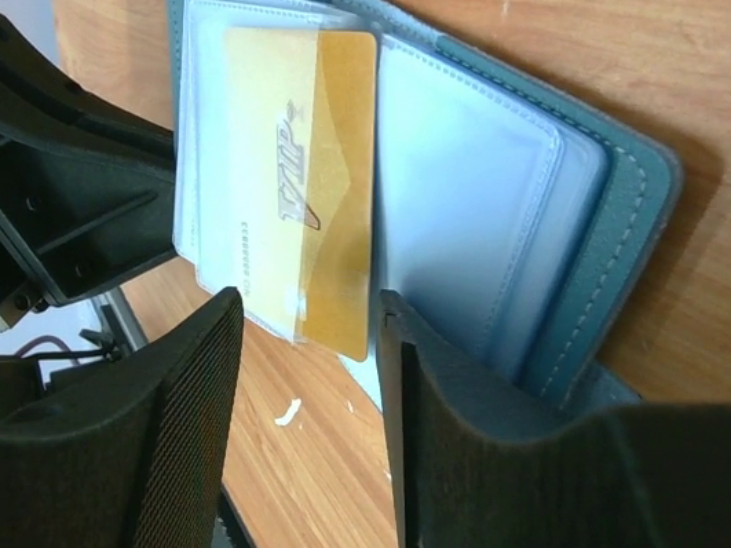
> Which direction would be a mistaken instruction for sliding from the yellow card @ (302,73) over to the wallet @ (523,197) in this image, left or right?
left
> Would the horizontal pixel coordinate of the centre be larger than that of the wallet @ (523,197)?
no
